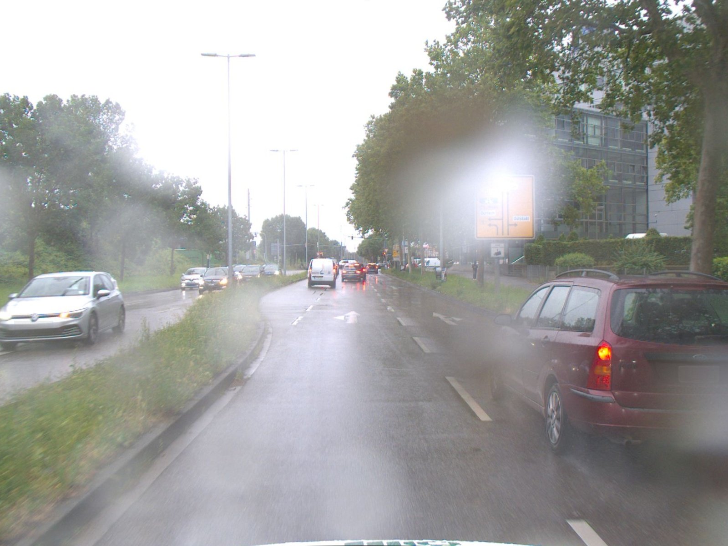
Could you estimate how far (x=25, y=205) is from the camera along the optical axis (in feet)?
118

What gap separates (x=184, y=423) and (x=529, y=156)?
30.9 m

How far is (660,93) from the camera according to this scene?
1940 cm

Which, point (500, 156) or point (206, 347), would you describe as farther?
point (500, 156)

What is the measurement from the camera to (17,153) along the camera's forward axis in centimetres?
3539

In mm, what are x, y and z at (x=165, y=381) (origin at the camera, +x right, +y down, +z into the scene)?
(-1917, 1001, 7106)

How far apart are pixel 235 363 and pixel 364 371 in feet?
6.24

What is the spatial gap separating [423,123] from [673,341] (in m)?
31.5

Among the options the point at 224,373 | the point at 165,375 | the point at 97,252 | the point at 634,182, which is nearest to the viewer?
the point at 165,375

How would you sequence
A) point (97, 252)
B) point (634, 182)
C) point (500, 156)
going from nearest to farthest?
1. point (634, 182)
2. point (500, 156)
3. point (97, 252)

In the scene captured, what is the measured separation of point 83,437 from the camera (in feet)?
17.2

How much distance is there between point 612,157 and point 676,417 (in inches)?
1095

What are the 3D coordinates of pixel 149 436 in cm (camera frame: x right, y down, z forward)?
(-178, 129, 611)

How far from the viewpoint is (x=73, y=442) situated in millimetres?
4989

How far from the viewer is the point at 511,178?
32.0m

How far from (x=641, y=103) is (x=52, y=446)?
16.6m

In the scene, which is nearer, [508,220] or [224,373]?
[224,373]

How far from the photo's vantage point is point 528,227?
3200 cm

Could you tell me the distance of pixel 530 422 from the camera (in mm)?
7447

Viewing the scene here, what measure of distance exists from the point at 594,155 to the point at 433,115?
785 centimetres

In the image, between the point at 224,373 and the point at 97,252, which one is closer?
the point at 224,373

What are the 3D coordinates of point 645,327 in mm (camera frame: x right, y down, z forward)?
(1948, 360, 5091)

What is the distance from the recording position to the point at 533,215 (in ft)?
105
